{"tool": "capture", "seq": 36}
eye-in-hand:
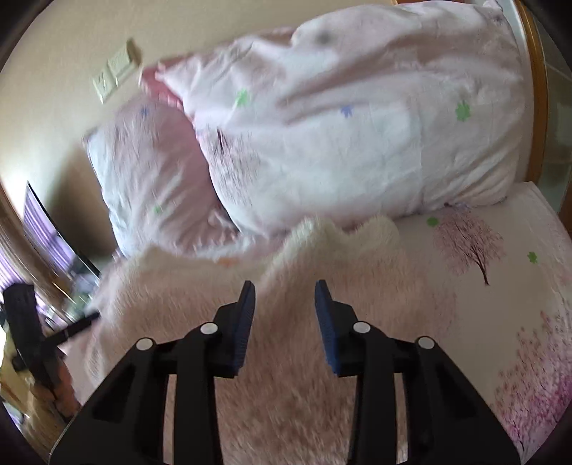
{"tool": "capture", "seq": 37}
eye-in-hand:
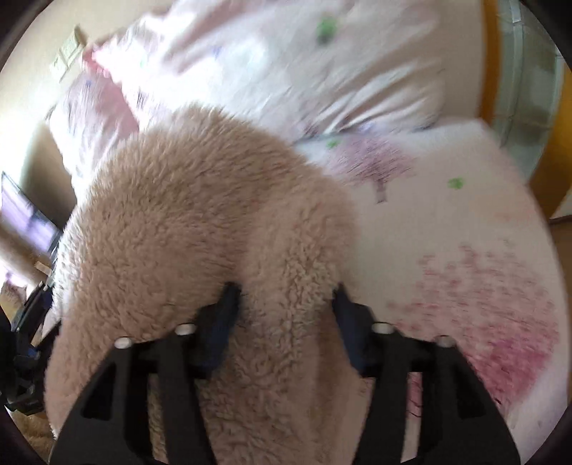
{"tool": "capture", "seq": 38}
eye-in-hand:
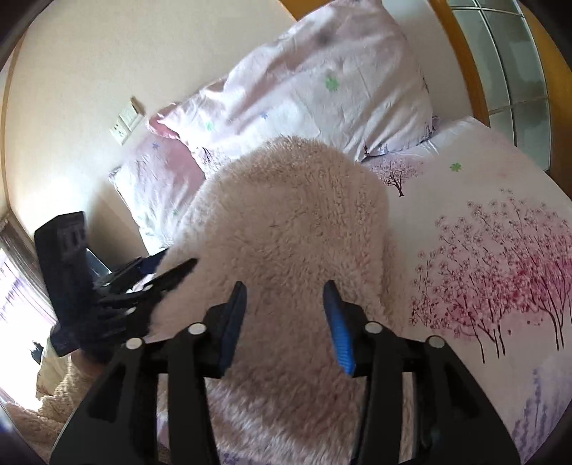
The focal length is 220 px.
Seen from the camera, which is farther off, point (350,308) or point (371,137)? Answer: Point (371,137)
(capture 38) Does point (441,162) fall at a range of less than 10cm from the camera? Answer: No
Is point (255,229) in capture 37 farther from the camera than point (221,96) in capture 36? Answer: No
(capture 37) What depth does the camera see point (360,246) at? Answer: 21.3cm
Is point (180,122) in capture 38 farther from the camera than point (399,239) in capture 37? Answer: Yes
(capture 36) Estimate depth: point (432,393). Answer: 4.2cm
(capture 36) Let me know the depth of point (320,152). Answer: 25.2cm
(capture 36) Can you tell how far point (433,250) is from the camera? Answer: 25.3cm
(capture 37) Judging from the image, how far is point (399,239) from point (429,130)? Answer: 21.3cm
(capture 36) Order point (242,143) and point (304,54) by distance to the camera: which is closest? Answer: Point (304,54)
